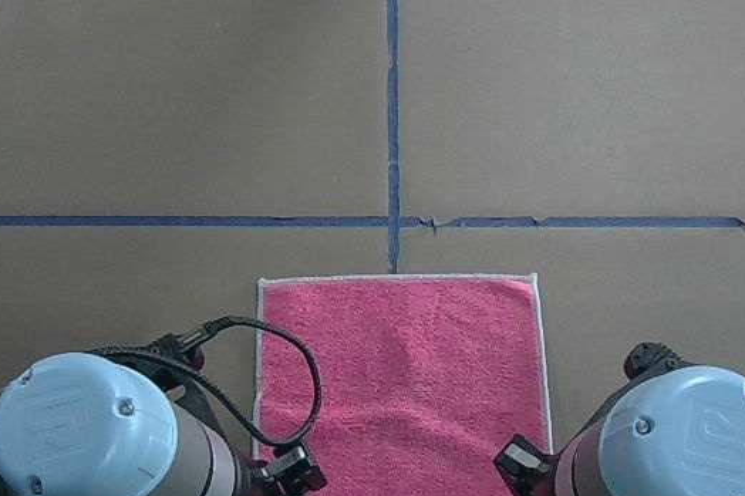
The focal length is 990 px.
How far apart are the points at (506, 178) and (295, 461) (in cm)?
37.4
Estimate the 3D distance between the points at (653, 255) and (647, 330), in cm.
7.6
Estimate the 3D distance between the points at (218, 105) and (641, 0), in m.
0.430
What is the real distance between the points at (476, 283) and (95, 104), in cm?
39.9
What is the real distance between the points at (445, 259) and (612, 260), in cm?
14.9
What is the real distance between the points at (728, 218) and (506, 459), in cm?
36.8
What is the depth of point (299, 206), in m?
0.902
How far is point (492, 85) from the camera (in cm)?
94.9
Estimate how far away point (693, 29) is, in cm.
97.6
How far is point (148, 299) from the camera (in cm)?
86.8
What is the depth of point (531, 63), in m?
0.962
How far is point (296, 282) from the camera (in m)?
0.873
